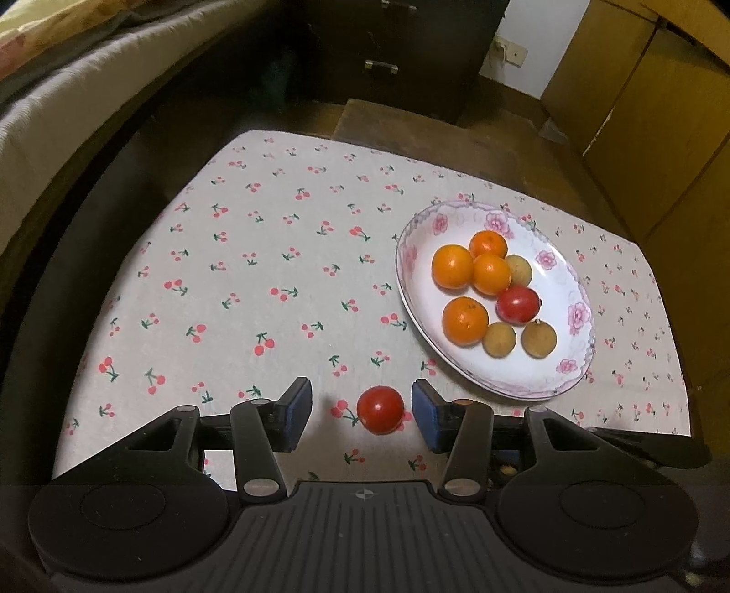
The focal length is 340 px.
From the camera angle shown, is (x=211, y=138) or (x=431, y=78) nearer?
(x=211, y=138)

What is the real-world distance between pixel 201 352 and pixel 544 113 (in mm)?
1546

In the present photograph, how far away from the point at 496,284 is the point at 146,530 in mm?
269

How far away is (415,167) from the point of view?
1.170ft

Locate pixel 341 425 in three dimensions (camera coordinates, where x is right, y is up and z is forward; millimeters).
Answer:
(-14, -74, 206)

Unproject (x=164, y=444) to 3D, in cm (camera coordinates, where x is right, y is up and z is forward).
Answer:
(-5.7, -3.9, 8.0)

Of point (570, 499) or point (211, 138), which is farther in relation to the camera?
point (211, 138)

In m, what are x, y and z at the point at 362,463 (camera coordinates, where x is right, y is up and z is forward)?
(-0.001, -0.096, 0.197)

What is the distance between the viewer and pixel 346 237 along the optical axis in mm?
288

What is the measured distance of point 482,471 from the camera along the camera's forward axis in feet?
0.21

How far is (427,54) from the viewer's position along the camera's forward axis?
2.480 feet

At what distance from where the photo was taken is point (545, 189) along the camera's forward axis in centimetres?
94.1

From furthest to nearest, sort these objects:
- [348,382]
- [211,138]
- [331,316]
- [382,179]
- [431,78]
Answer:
[431,78], [211,138], [382,179], [331,316], [348,382]

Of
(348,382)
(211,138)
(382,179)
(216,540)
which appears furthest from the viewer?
(211,138)

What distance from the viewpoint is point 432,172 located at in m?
0.36

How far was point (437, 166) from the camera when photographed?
371 millimetres

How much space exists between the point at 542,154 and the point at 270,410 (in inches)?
53.27

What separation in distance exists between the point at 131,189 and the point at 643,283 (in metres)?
0.62

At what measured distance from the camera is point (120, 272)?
0.23 meters

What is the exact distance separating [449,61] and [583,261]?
769 mm

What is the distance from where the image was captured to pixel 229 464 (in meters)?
0.18

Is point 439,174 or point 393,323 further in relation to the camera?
point 439,174

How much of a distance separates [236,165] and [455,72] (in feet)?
2.71
